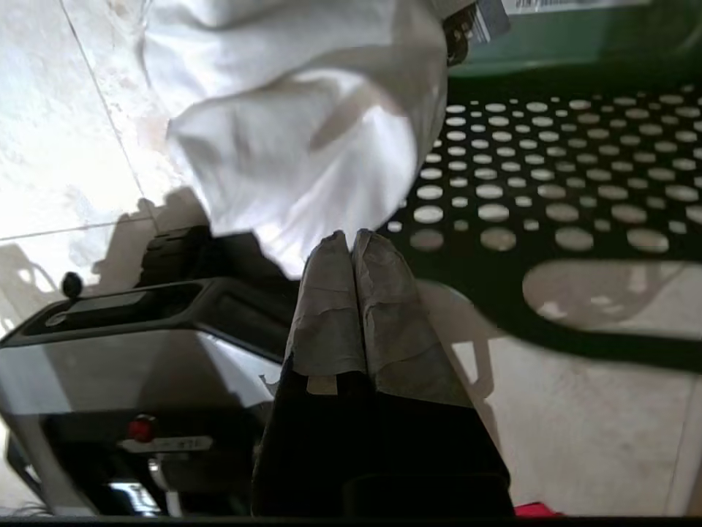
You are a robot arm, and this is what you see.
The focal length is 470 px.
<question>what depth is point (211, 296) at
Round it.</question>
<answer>45 cm</answer>
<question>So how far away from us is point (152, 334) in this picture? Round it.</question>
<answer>42 cm</answer>
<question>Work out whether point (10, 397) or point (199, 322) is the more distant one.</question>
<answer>point (10, 397)</answer>
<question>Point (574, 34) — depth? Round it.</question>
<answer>45 cm</answer>
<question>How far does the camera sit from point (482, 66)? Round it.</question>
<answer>48 cm</answer>
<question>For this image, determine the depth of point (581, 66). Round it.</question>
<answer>46 cm</answer>
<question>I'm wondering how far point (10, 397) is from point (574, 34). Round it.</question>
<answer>67 cm</answer>
